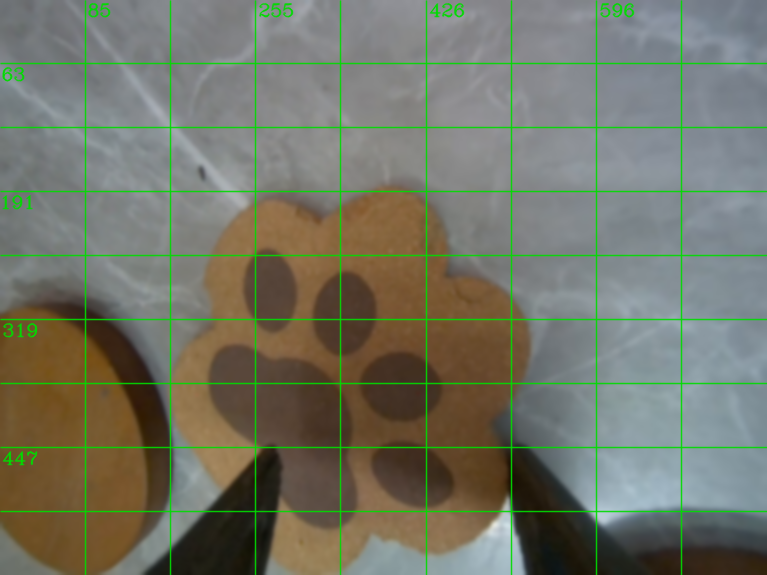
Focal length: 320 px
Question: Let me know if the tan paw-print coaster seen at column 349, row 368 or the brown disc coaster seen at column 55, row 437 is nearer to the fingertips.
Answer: tan paw-print coaster

